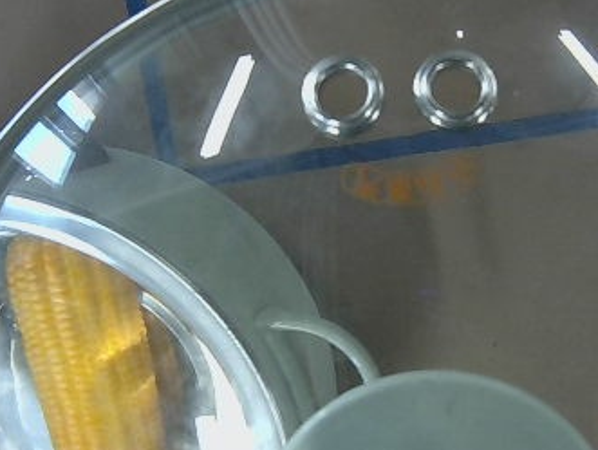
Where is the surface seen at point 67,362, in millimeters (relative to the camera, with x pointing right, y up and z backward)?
(-89, -53, -332)

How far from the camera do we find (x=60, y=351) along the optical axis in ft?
1.087

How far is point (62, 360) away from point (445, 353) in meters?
0.191

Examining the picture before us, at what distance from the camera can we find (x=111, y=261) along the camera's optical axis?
0.279m

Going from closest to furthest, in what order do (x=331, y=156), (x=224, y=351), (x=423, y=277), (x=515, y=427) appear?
(x=515, y=427) < (x=224, y=351) < (x=331, y=156) < (x=423, y=277)

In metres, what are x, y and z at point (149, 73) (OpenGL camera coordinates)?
(-0.034, 0.034, -0.196)

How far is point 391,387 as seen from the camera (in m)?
0.150

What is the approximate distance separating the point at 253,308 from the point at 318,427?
0.512ft

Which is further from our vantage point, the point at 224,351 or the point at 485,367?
the point at 485,367

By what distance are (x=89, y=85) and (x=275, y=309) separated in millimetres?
141

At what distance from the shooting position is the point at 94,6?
1.384ft

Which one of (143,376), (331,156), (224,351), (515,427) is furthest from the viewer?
(331,156)

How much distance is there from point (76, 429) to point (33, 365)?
0.098ft

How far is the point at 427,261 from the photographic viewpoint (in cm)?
41.8

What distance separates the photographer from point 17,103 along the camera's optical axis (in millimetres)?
437

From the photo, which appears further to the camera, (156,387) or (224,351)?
(156,387)

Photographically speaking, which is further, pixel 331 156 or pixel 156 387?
pixel 331 156

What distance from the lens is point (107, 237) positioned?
0.250 m

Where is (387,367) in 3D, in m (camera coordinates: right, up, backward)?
(0.046, -0.074, -0.427)

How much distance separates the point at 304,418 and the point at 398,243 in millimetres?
126

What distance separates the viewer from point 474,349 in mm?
423

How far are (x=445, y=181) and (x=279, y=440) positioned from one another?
0.158m

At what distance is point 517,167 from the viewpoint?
0.395 m
